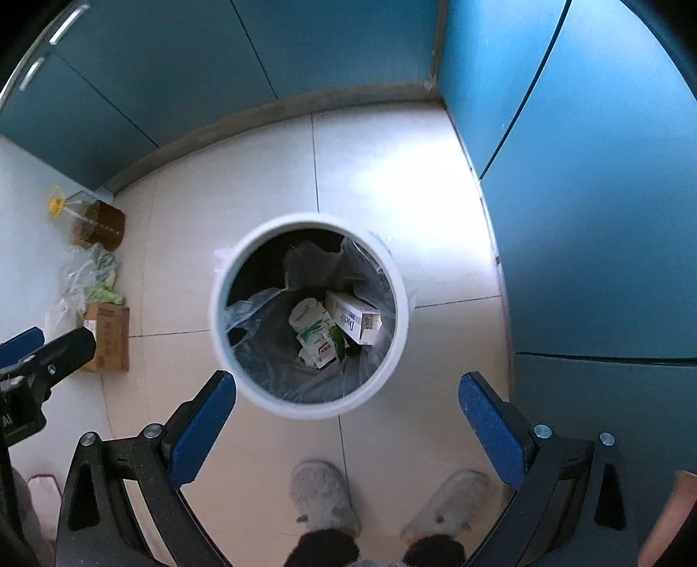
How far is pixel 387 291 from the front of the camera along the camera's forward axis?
30.6cm

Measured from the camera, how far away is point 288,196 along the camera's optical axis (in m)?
0.598

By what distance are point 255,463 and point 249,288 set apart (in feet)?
1.458

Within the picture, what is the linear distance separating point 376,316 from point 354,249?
3.47 inches

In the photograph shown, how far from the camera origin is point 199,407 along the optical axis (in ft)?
0.264

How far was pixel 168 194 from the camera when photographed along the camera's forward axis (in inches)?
26.27

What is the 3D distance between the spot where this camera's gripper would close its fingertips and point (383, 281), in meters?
0.197

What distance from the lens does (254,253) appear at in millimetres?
339

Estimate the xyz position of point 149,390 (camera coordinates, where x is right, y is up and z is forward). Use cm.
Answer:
(-56.5, -26.9, 59.2)

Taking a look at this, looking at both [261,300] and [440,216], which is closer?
[261,300]

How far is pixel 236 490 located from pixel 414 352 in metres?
0.567

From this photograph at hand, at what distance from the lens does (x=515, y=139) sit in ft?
0.940

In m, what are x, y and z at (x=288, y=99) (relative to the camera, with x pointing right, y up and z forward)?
(-0.154, 0.516, 0.563)

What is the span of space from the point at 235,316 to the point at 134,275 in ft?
1.991

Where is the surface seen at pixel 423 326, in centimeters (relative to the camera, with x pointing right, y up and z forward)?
(14.9, -6.0, 51.8)

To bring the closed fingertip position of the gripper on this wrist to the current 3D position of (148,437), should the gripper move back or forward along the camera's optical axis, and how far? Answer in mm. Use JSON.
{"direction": "back", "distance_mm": 69}

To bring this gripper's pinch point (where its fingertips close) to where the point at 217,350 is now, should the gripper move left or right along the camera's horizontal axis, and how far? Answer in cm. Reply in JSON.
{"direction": "left", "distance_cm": 16.2}

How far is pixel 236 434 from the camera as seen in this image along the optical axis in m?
0.541

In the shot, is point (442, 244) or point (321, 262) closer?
point (321, 262)

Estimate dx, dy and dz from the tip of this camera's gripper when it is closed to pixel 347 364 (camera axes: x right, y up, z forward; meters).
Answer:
(0.000, -0.075, 0.310)

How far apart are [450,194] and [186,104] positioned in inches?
27.60

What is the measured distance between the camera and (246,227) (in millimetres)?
604

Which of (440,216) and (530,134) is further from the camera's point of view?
(440,216)

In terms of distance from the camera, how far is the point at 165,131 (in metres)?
0.545

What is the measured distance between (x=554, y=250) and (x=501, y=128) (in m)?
0.211

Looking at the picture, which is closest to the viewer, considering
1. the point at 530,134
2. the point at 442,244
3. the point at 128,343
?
the point at 530,134

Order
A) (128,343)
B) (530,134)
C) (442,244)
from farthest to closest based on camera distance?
(128,343) > (442,244) > (530,134)
